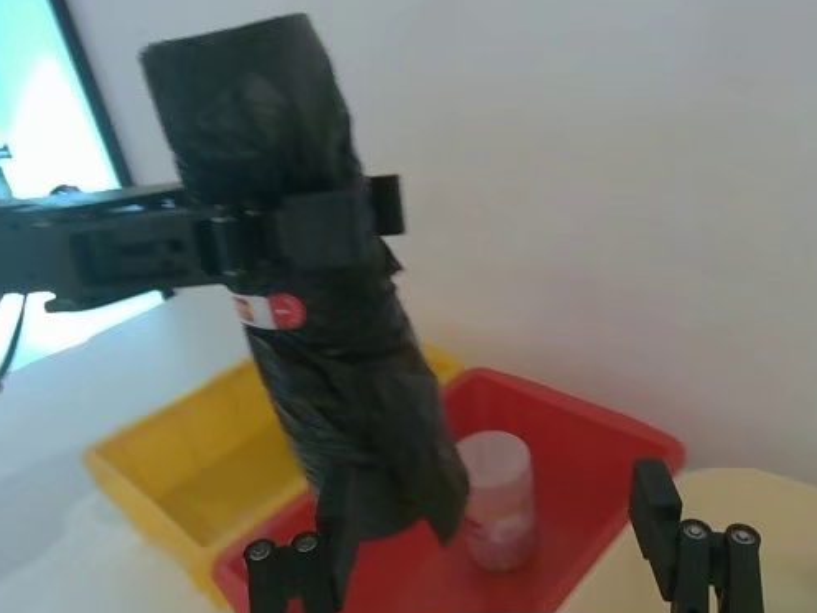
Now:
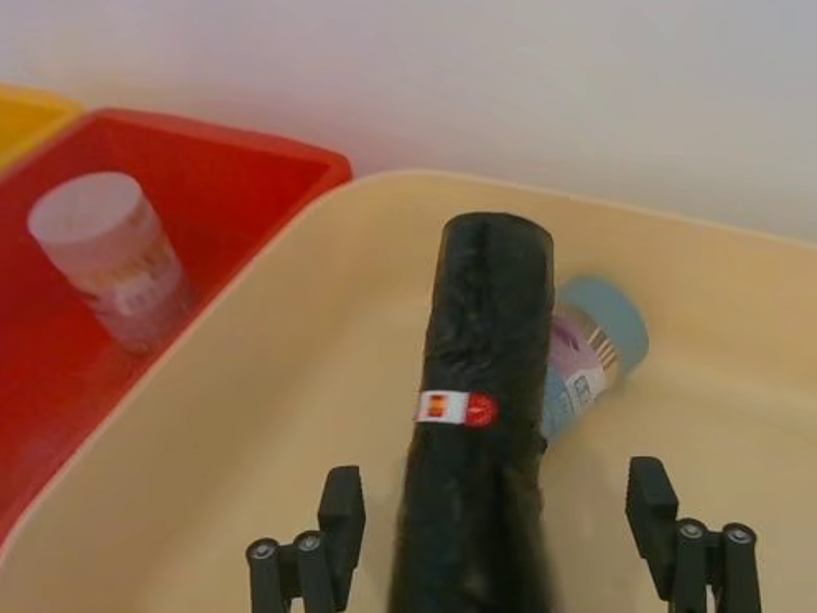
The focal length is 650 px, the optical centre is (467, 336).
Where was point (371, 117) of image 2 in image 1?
[684, 398]
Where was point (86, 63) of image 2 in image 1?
[451, 321]
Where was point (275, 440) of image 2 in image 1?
out of view
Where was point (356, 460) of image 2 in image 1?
out of view
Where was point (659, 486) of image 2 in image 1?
on the gripper
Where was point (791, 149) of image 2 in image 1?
out of view
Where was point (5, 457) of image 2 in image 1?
out of view
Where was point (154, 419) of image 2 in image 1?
out of view
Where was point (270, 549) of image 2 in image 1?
on the gripper
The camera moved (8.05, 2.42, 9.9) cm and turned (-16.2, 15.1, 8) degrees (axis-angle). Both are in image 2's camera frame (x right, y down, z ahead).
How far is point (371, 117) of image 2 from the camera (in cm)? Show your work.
Match in image 1: (684, 398)
Lens distortion: small
With the camera's turn undone = (684, 398) rotated by (16.2, -15.1, -8) degrees = (500, 195)
Disparity in x = 500 - 371 = 129 px
Pixels from centre = 500 - 467 = 33 px
Depth = (focal length · move right - pixels from centre · move ahead) / disparity = (650 · 8.05 - 33 · 9.9) / 129 = (5232.5 - 326.7) / 129 = 4905.8 / 129 = 38.0 cm
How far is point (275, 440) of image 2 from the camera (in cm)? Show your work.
Match in image 1: out of view, so can't triangulate
Depth by eye ≈ 28.8 cm
